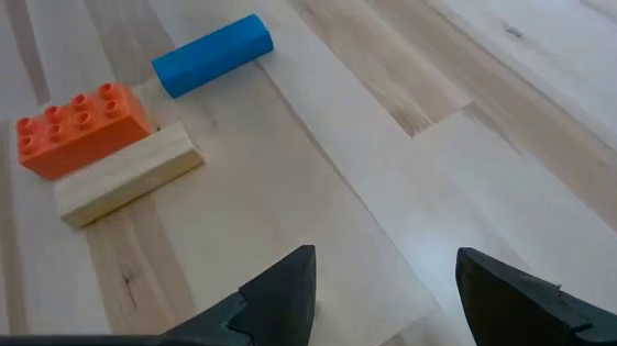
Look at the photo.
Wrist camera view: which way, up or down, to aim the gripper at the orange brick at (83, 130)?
Up
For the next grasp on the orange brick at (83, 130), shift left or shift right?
Left
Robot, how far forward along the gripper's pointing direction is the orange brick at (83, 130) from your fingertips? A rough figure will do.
Approx. 0.10 m
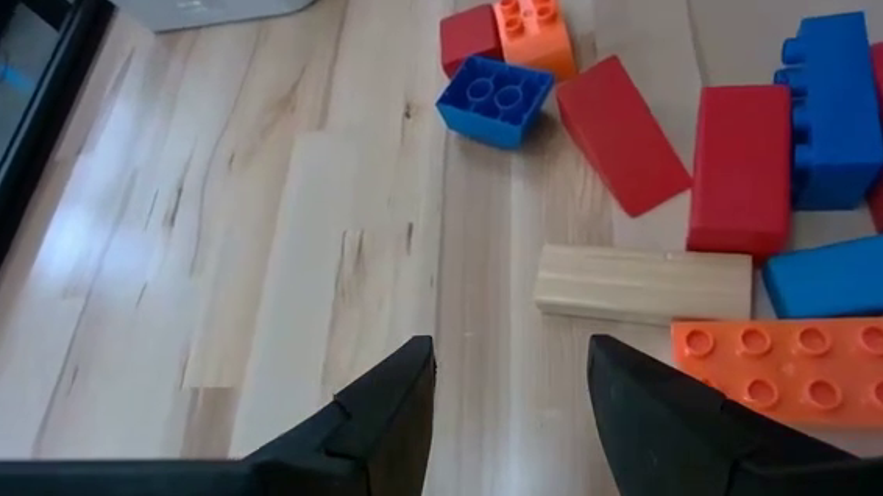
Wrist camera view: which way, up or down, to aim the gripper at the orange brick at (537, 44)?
Up
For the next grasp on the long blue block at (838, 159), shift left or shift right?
Right
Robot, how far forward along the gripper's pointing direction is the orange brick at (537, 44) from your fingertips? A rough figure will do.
Approx. 0.17 m
